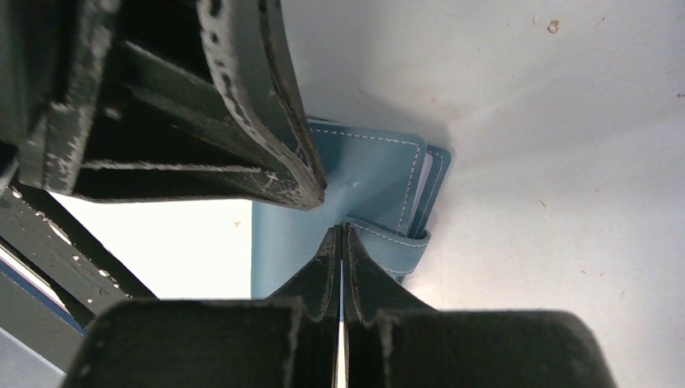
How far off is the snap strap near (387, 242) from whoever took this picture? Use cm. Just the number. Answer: 15.3
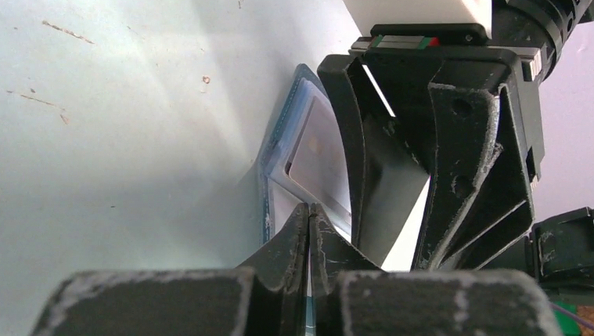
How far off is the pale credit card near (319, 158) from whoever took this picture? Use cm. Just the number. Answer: 20.7
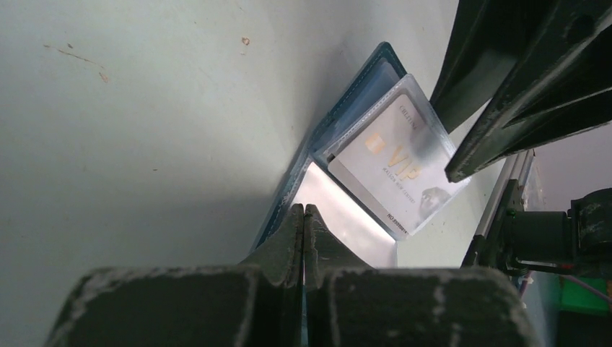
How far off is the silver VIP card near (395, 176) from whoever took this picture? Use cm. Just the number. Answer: 17.4
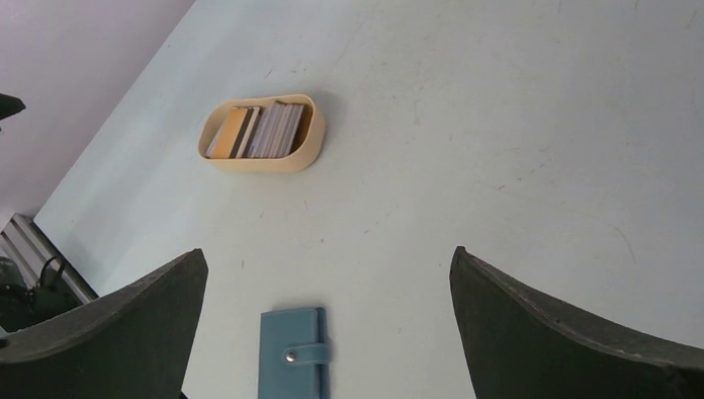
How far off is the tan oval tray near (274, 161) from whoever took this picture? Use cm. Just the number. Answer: 56.2
